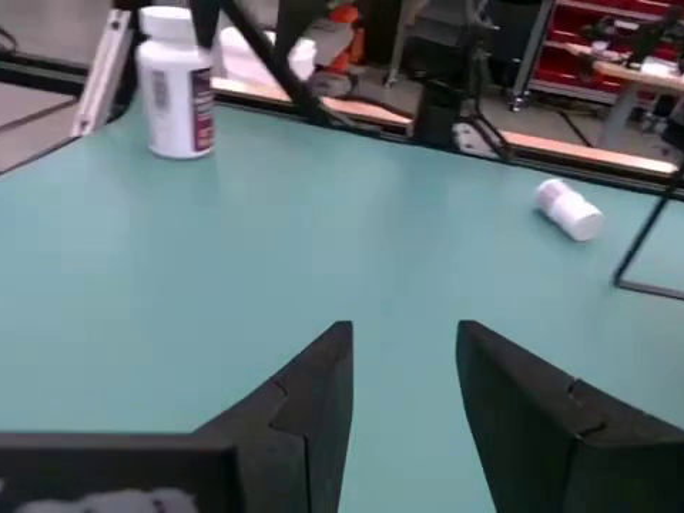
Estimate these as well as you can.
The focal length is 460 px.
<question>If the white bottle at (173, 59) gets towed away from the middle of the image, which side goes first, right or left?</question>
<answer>left</answer>
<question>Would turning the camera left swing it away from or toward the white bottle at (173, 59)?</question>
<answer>toward</answer>
